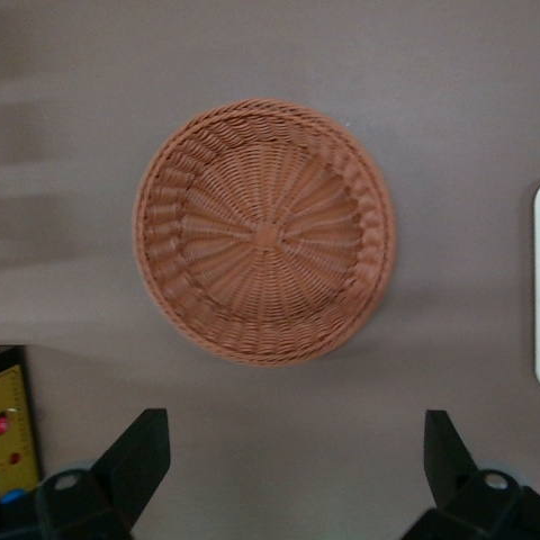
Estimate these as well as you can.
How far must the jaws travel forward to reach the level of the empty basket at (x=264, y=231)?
37 centimeters.
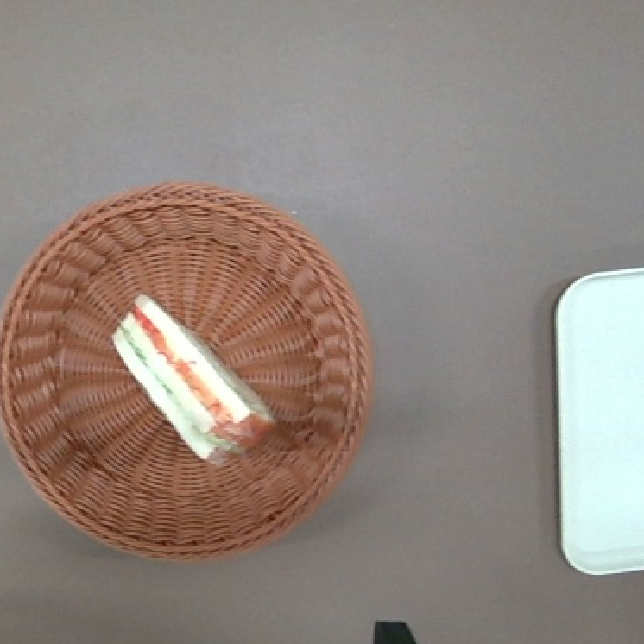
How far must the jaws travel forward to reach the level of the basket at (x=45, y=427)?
39 centimeters.
